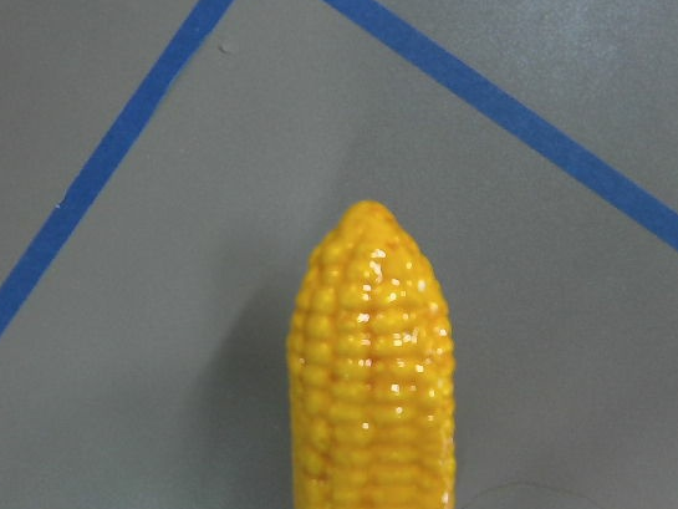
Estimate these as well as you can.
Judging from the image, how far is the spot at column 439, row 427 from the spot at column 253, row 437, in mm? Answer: Around 97 millimeters, point to point.
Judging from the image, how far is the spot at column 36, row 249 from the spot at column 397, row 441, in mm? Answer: Around 148 millimeters, point to point.
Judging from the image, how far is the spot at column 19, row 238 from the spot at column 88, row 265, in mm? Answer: Around 27 millimeters, point to point.
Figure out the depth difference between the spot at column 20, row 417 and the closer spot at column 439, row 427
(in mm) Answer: 77 millimeters.
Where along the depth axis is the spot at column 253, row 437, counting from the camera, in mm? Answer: Looks like 205 millimeters.
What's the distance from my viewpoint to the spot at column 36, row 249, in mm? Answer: About 201 millimeters.
